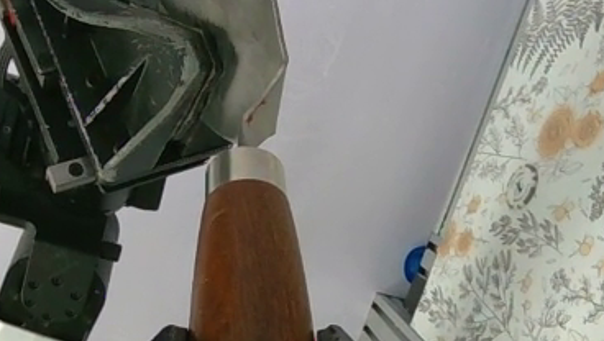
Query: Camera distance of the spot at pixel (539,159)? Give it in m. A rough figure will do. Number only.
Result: 0.62
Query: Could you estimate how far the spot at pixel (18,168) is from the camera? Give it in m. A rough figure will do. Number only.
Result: 0.35
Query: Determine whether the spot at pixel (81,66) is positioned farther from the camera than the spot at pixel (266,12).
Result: yes
